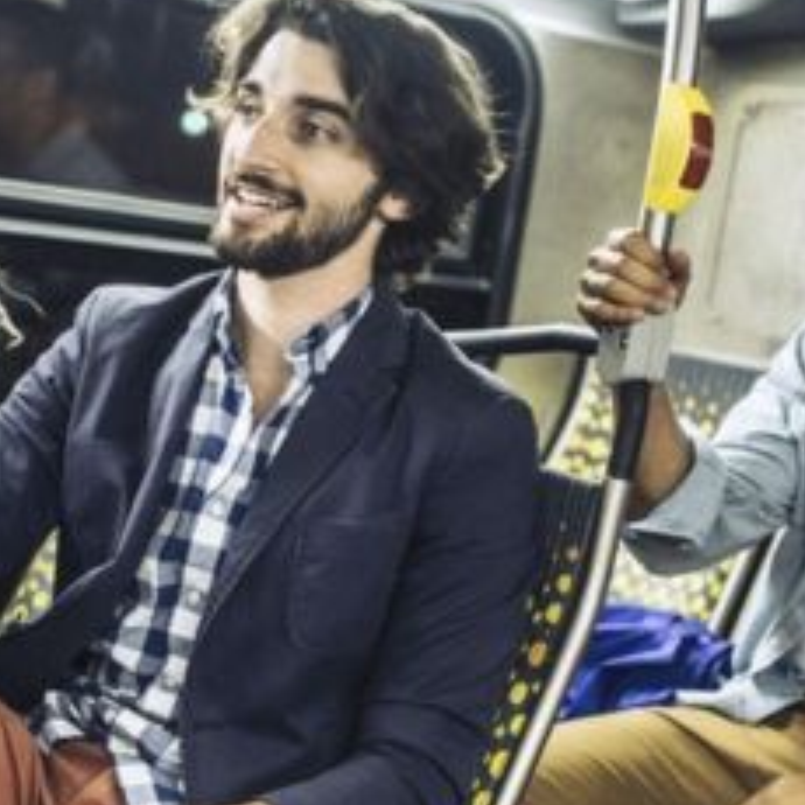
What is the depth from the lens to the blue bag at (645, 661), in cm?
348.8
